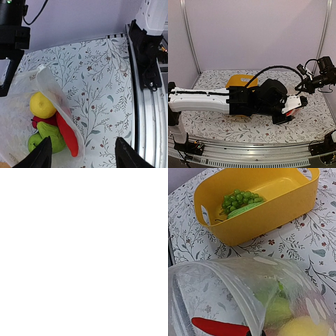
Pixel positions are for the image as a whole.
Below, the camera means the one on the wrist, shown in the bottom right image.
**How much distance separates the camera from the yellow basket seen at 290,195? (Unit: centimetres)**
Roughly 30.9 centimetres.

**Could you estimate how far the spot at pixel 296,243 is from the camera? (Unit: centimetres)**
Roughly 37.4 centimetres.

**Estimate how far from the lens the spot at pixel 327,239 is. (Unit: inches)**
Roughly 13.9 inches.

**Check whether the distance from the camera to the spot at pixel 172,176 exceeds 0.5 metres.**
Yes.

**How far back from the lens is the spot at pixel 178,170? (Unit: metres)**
Roughly 0.675 metres.

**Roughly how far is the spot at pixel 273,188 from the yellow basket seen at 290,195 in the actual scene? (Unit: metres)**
Roughly 0.188 metres.

